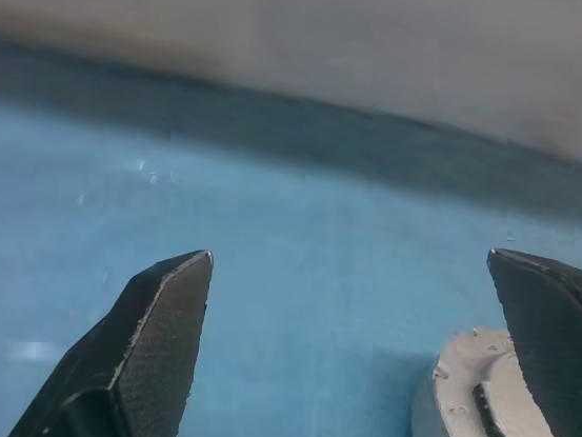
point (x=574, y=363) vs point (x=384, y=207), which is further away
Probably point (x=384, y=207).
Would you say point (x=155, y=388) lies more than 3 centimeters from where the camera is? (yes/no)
Yes.
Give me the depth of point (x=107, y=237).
Roughly 25.0 centimeters.
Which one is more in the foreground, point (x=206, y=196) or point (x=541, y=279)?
Point (x=541, y=279) is closer to the camera.
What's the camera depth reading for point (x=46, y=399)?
The camera is 5.8 centimeters from point (x=46, y=399).
